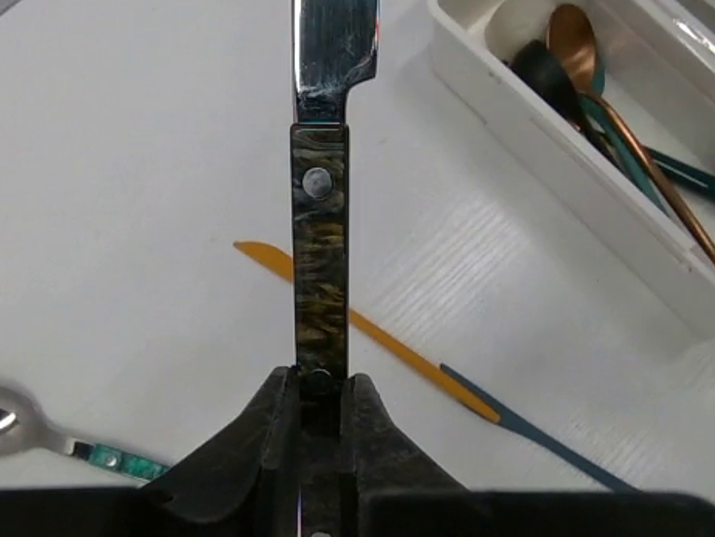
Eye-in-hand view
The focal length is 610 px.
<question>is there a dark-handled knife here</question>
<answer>Yes</answer>
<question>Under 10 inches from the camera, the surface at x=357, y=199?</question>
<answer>No</answer>
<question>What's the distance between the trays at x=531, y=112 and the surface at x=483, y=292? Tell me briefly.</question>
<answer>4.1 inches</answer>
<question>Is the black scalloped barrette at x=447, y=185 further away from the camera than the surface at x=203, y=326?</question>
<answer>The camera can't see the black scalloped barrette from here.</answer>
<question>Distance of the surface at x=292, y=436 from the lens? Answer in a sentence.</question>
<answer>The surface at x=292, y=436 sits about 3.8 inches away.</answer>
